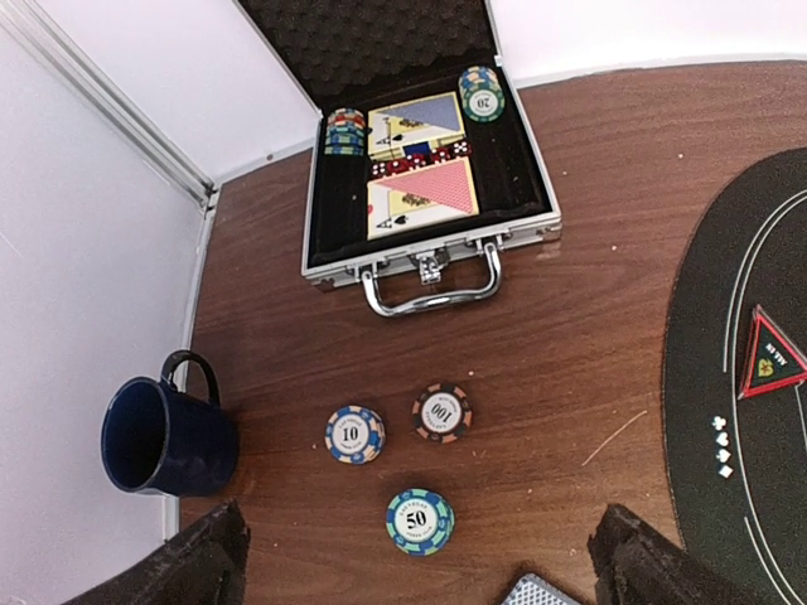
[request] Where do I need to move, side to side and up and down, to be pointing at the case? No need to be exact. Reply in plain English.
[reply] 0.05m to the left and 0.17m up in the gripper's own frame.
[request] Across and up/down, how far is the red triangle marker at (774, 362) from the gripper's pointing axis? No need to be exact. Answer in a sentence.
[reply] The in-plane displacement from the gripper axis to the red triangle marker at (774, 362) amounts to 0.25m to the right and 0.03m down.
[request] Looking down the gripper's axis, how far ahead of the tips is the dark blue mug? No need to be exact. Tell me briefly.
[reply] 0.13m along the approach axis.
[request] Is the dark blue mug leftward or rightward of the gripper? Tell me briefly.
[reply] Should be left.
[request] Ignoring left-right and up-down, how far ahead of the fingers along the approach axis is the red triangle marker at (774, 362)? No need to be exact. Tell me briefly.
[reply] Roughly 0.13m ahead of the tips.
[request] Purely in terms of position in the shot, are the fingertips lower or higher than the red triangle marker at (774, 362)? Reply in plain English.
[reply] In the shot, the fingertips appear lower than the red triangle marker at (774, 362).
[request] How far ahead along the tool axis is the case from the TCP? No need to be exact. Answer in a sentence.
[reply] I'd say 0.37m.
